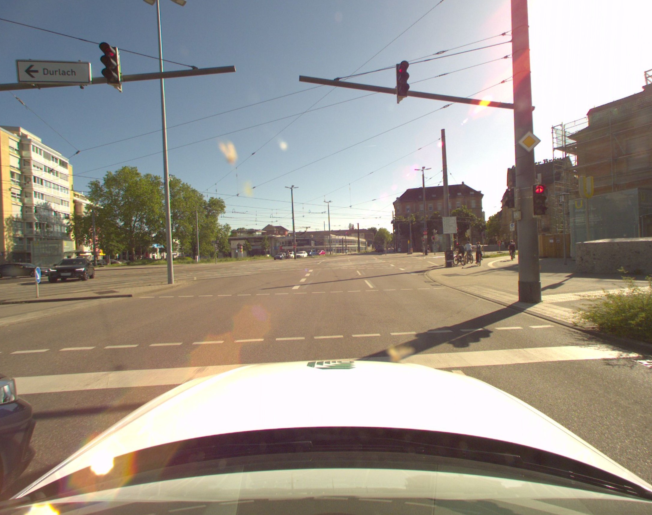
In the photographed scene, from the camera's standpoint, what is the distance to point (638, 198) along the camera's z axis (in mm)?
16637

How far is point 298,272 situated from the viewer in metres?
20.3

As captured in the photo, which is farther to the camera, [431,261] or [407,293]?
[431,261]

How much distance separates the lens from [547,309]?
689 cm

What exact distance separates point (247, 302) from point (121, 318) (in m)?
3.22

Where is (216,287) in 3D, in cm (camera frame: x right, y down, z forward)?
(-501, 134, 1331)

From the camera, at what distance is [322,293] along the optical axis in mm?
10881

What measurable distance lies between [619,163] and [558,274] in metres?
20.1

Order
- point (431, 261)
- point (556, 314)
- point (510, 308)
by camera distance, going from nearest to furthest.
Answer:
point (556, 314)
point (510, 308)
point (431, 261)

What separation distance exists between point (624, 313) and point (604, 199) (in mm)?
18984

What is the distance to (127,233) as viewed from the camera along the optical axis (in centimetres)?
5714

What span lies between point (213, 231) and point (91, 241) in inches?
942

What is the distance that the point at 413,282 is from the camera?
13.6 metres

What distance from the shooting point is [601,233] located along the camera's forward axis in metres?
18.3

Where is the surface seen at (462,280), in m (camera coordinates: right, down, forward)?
(6.34, 1.04, 13.50)

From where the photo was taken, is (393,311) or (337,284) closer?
(393,311)

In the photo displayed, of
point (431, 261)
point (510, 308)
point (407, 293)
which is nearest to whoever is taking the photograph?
point (510, 308)

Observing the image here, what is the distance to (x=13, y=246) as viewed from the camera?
48.0 meters

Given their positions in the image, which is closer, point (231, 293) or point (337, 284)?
point (231, 293)

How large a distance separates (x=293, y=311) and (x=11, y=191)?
66222mm

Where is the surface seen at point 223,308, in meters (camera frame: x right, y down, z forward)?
(-2.87, 1.42, 8.17)

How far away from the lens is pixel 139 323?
649cm

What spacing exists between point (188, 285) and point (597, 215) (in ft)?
81.6
